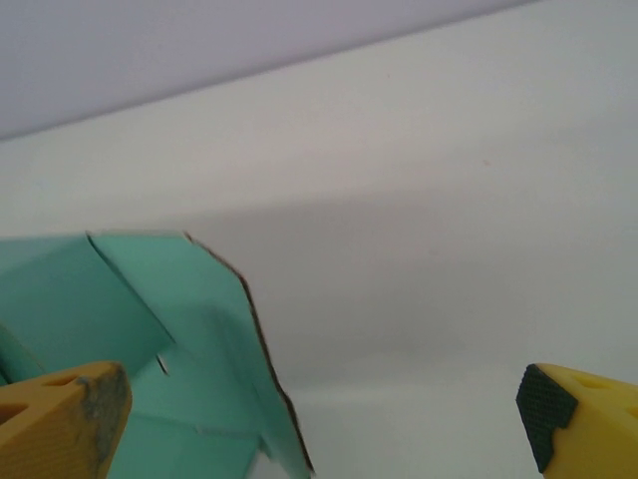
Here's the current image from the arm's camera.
Can you estimate how far the spot at pixel (x=45, y=54) is from the spot at pixel (x=343, y=245), in centimetres?
approx. 48.6 centimeters

Which of the spot at pixel (x=343, y=245) or the spot at pixel (x=450, y=330) is the shorter distance from the camera?
the spot at pixel (x=450, y=330)

distance from the spot at pixel (x=592, y=258) to the spot at pixel (x=450, y=330), in centimetres?
approx. 11.1 centimeters

nearer the camera? the spot at pixel (x=459, y=356) or the spot at pixel (x=45, y=54)
the spot at pixel (x=459, y=356)

